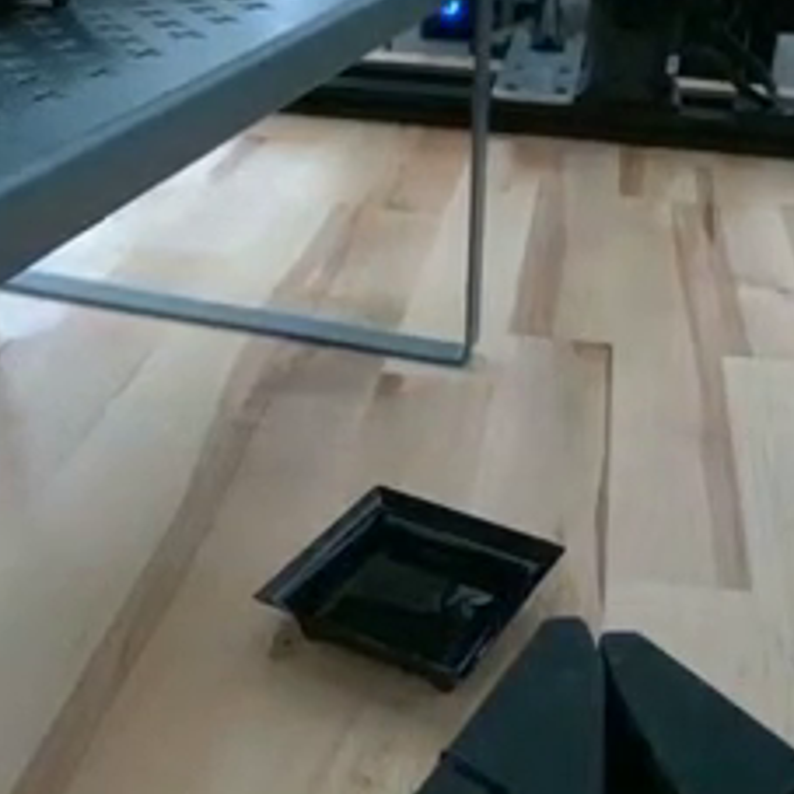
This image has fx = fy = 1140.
**Question:** The square black dish seen at (407, 585): how wide?
**Answer:** It's about 6.2 centimetres across.

**Question:** How far from the camera would you say the square black dish seen at (407, 585) is?
**Answer:** I'd estimate 32.1 centimetres.

